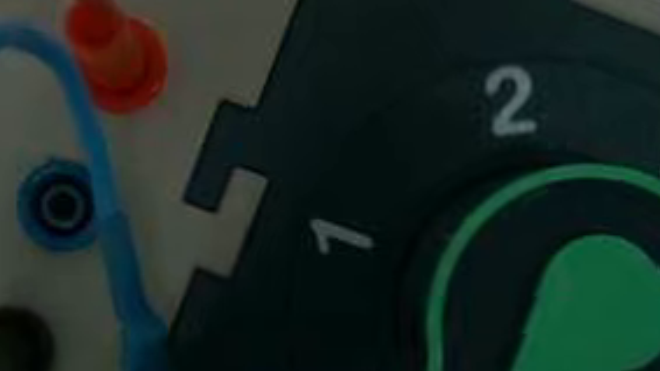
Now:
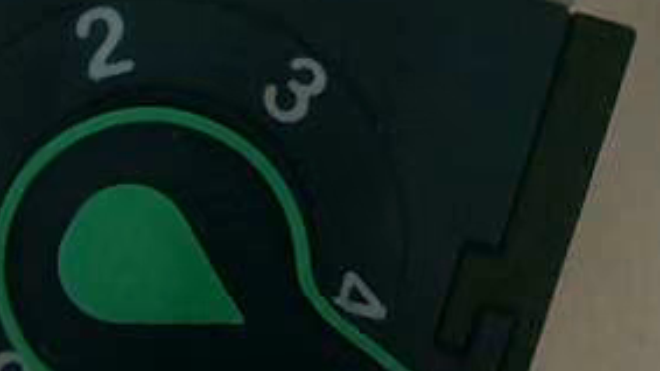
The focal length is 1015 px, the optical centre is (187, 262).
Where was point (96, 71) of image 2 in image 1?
[500, 127]
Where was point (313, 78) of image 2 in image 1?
out of view
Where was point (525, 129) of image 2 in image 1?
out of view
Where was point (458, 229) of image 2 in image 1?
out of view
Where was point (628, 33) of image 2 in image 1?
out of view
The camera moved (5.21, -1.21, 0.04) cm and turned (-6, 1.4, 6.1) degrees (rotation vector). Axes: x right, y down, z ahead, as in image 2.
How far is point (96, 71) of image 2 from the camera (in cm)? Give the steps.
In image 1: (500, 127)
Lens distortion: small
With the camera's turn undone = (500, 127) rotated by (6, -1.4, -6.1) degrees = (457, -14)
Parallax in x = 457 - 96 = 361 px
Pixels from centre = 457 - 187 = 270 px
Depth = (focal length * move right - pixels from centre * move ahead) / parallax = (1015 * 5.21 - 270 * 0.04) / 361 = (5288.15 - 10.8) / 361 = 5277.35 / 361 = 14.6 cm
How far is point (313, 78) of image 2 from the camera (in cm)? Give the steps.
In image 1: out of view, so can't triangulate
Depth by eye ~ 14.7 cm
